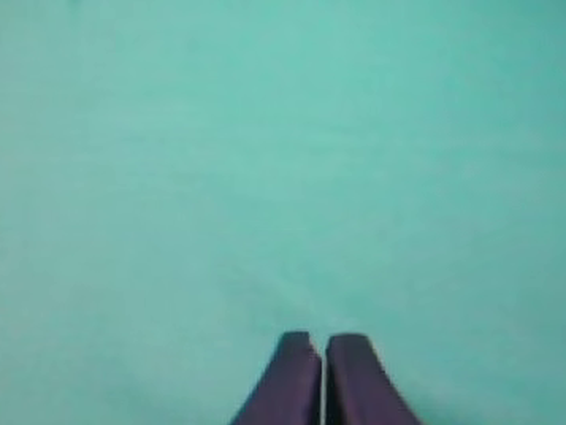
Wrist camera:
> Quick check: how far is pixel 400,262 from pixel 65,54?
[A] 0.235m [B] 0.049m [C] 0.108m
A
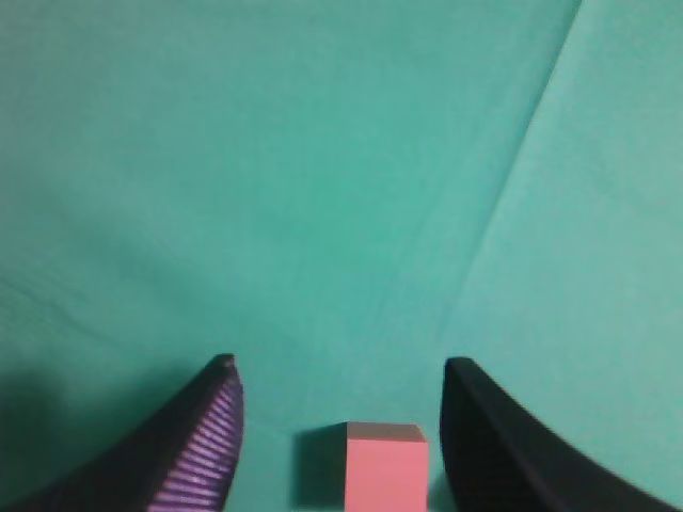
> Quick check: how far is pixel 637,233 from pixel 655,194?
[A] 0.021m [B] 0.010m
A
